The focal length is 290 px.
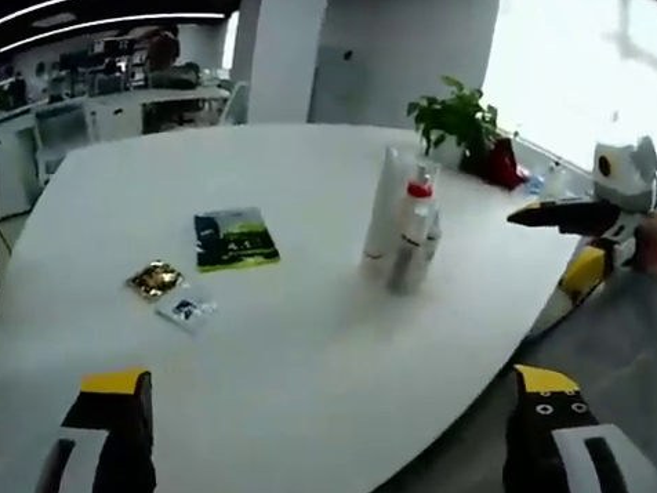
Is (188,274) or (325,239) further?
(325,239)

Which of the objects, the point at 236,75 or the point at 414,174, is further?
the point at 236,75

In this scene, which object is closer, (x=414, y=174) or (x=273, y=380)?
(x=273, y=380)

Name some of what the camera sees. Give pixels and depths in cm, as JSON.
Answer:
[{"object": "gold packet", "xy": [155, 278], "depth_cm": 33.5}, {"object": "white table", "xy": [297, 363], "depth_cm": 27.9}, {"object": "green booklet", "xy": [235, 240], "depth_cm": 43.1}, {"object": "small sachet", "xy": [187, 311], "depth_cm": 30.6}, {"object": "potted plant", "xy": [457, 120], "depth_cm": 92.6}]

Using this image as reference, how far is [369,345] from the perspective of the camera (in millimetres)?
311

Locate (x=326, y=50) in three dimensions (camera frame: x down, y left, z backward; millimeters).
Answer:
(-2655, 33, -3334)

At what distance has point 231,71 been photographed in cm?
274.7

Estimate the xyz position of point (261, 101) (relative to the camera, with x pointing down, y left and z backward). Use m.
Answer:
(-1.484, 0.691, -2.693)

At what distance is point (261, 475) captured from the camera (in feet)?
0.581

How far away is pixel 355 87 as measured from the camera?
10.473 feet

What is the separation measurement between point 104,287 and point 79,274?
0.063 m

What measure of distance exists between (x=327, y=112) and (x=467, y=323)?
3.842 metres

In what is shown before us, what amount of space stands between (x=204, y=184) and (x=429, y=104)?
0.876 meters

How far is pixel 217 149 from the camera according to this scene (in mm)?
798

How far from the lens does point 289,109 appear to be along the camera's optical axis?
2930 millimetres

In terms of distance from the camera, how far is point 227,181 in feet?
2.006

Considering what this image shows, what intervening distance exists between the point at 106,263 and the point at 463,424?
0.498 m

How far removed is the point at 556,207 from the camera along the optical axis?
0.870ft
